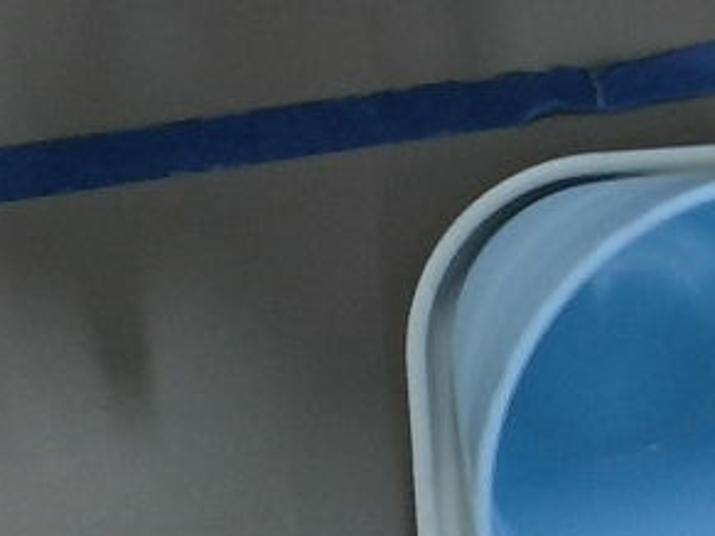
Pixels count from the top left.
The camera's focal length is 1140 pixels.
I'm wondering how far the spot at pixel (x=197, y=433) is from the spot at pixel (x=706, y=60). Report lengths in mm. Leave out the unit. 118
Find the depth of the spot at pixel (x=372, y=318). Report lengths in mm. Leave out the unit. 214
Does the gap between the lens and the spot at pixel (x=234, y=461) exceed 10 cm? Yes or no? Yes
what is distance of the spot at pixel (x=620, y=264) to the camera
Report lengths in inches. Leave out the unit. 8.3
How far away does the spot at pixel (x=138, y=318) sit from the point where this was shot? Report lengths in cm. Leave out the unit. 21.1
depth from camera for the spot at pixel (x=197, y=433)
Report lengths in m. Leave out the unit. 0.215
